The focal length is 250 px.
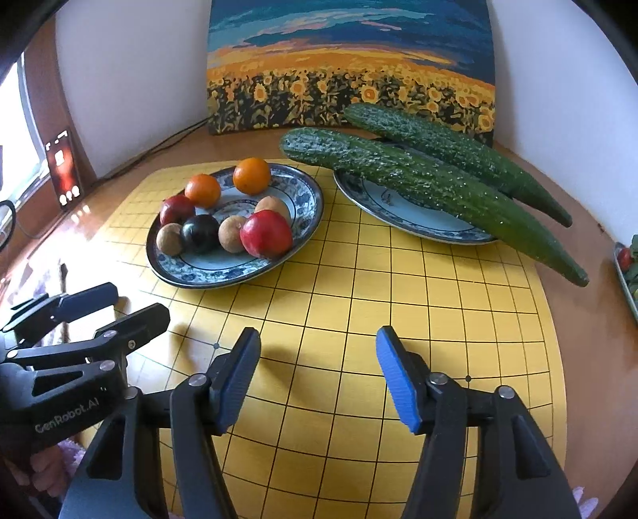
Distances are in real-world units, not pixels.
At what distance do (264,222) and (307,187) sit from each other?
0.079 metres

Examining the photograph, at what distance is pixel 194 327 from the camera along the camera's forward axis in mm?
135

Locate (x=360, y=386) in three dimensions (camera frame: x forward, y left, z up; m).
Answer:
(0.112, -0.020, -0.059)

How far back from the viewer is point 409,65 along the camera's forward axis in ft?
0.857

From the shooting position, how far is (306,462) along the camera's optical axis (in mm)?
88

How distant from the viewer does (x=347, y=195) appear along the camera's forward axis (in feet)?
0.576

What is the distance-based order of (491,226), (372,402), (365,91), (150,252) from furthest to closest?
1. (365,91)
2. (150,252)
3. (491,226)
4. (372,402)

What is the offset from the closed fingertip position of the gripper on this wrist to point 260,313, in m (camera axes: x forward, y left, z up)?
(0.011, 0.036, 0.010)

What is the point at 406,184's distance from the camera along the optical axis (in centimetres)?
15.6

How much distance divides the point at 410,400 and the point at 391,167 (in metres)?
0.145

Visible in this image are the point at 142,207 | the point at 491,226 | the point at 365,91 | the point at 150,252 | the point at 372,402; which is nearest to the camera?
the point at 372,402

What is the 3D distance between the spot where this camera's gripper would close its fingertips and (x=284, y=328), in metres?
0.021

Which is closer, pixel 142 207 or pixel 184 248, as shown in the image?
pixel 184 248

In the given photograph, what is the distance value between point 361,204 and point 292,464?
0.165 m

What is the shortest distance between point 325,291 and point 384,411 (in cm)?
7.8

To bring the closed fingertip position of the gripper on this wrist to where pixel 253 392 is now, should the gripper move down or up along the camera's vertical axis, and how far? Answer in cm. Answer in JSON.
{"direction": "down", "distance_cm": 2.7}

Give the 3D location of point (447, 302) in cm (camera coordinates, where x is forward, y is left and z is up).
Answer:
(13.9, -8.0, -2.1)

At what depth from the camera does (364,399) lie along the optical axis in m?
0.107

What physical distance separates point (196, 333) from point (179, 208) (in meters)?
0.099

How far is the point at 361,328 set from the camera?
0.132 metres

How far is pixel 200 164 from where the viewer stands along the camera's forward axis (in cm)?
27.8

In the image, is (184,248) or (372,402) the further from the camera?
(184,248)

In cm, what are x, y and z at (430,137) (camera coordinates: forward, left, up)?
(19.5, -10.8, 12.7)

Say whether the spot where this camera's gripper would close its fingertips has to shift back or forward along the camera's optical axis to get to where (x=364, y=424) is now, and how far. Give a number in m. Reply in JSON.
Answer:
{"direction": "back", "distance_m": 0.030}

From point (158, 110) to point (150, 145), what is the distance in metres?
0.079

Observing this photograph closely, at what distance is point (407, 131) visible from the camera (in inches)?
8.19

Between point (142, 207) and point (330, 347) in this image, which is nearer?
point (330, 347)
